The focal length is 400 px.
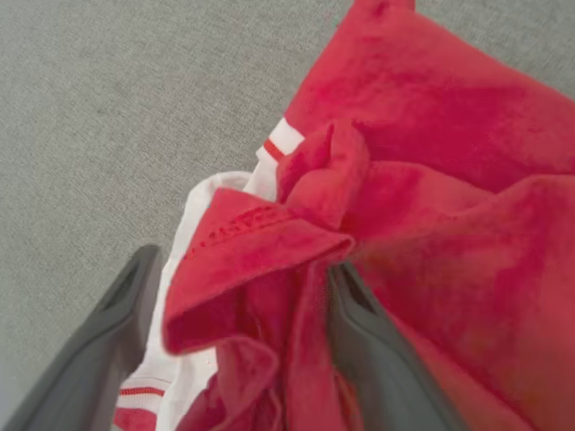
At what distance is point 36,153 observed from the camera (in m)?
0.240

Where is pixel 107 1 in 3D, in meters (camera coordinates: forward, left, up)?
(0.255, 0.126, 0.151)

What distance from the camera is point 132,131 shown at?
215 millimetres

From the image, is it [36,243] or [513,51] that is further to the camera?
[36,243]

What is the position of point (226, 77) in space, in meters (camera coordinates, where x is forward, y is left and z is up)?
(0.199, 0.031, 0.071)

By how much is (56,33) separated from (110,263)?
189 mm

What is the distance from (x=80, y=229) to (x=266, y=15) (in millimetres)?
154

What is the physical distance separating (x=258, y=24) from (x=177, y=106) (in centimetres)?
6.0

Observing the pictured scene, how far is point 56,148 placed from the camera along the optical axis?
0.766 ft

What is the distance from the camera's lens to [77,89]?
0.240m

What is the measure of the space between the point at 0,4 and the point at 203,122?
0.897ft

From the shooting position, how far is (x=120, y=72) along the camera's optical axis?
230 mm

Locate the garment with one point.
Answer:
(485, 165)

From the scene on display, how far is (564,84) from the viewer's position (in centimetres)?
14.6

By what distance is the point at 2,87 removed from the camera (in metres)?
0.269

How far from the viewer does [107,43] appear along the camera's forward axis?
0.792 feet

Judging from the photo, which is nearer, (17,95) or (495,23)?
(495,23)
